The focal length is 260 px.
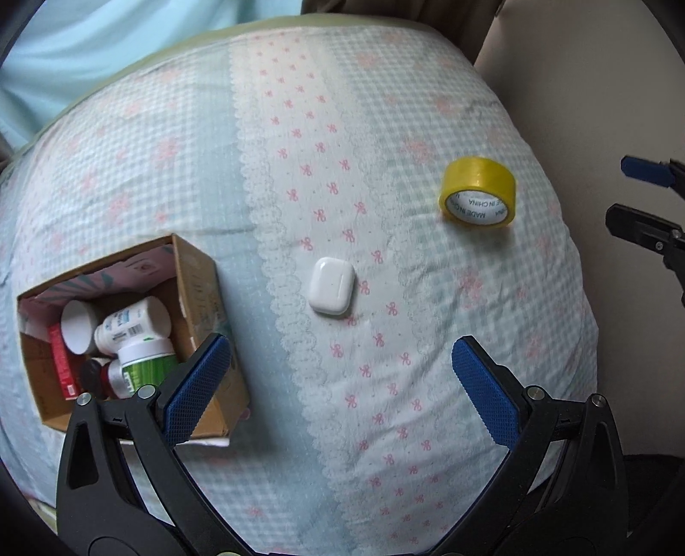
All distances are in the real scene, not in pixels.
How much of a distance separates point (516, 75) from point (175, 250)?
0.793 meters

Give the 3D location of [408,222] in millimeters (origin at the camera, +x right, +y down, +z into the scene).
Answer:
(77, -47, 305)

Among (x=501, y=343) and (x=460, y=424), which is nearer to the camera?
(x=460, y=424)

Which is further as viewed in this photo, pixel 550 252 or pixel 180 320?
pixel 550 252

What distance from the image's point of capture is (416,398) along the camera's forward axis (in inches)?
10.35

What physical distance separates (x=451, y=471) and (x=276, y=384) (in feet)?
0.826

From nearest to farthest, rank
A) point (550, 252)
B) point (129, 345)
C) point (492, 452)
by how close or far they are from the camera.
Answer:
point (129, 345) < point (492, 452) < point (550, 252)

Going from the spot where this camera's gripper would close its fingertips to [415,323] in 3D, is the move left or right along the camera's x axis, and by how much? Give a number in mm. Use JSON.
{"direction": "right", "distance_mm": 81}

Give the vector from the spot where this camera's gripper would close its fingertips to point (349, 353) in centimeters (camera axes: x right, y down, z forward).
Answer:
(0.6, 6.3, 13.8)

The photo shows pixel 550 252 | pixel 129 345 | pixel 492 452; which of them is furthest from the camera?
pixel 550 252

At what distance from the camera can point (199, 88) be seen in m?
0.311

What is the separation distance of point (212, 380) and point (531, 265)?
39.5 cm

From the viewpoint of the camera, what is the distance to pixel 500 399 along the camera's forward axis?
0.216 feet

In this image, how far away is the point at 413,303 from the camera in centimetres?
28.7

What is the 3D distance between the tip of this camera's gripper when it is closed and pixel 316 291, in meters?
0.136

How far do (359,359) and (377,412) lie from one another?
66mm

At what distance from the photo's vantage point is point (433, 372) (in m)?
0.272

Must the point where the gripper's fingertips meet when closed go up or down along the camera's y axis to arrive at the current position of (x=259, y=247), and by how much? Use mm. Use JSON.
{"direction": "up", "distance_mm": 51}

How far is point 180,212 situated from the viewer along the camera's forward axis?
0.892 ft

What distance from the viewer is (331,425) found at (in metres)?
0.247

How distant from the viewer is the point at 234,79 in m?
0.321

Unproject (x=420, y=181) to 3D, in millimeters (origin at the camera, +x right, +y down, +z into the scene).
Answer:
(99, -103, 318)

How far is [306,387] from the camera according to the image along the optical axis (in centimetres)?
25.7

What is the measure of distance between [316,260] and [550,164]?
23.88 inches

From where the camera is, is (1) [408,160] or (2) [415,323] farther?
(1) [408,160]

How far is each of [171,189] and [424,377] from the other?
383 millimetres

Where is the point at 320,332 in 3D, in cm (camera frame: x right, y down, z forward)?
(-2.4, 7.5, 27.1)
